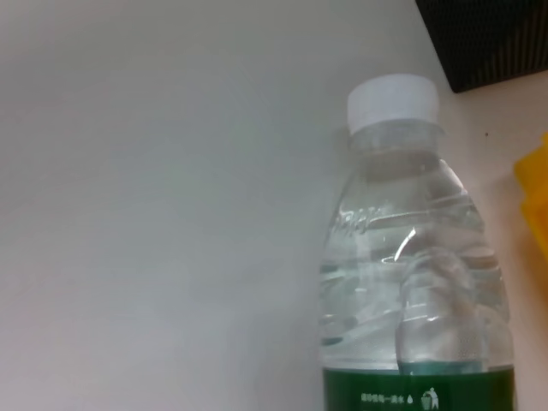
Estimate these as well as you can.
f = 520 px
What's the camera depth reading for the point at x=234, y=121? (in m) 0.214
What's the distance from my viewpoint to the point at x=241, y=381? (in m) 0.191
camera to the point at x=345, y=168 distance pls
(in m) 0.213
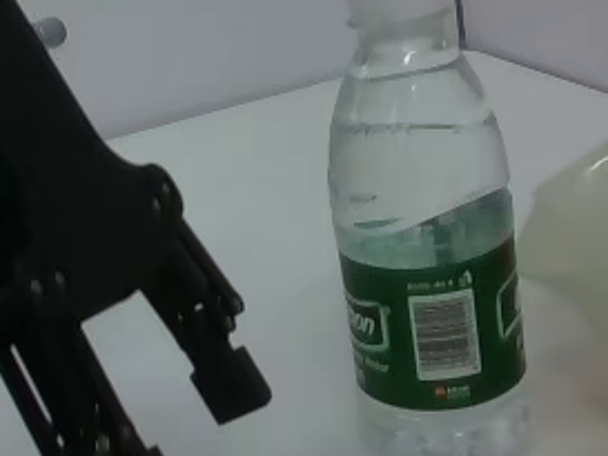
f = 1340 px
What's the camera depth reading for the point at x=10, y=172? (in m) 0.349
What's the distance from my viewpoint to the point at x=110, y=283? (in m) 0.367
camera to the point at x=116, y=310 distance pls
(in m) 0.642
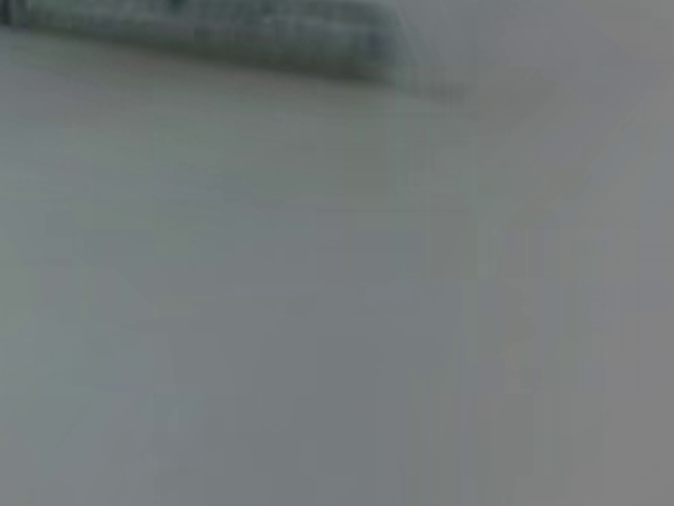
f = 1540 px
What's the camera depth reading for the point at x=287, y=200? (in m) 0.307
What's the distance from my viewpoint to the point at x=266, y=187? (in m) 0.309
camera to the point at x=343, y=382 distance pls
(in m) 0.287
